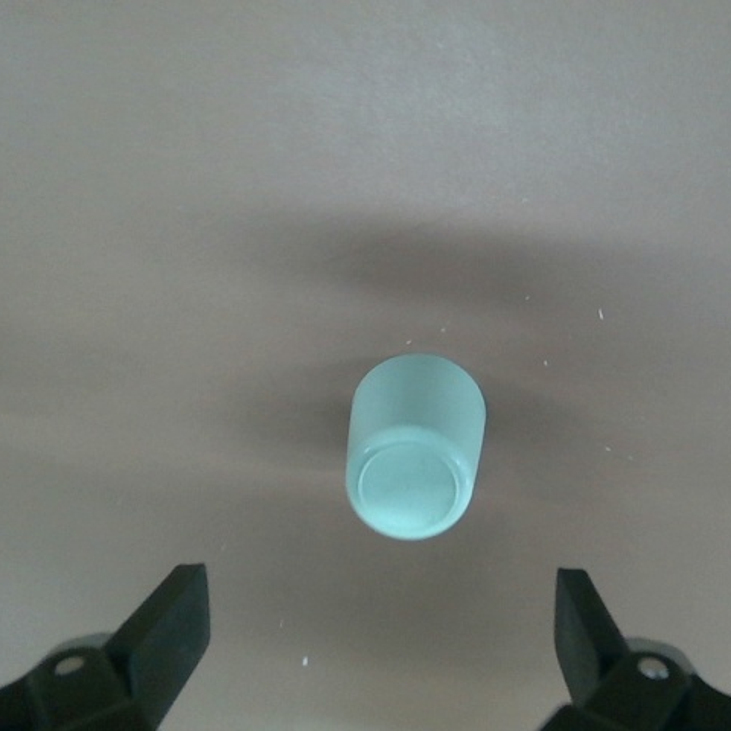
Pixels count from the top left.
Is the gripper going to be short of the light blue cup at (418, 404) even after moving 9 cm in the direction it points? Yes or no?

yes

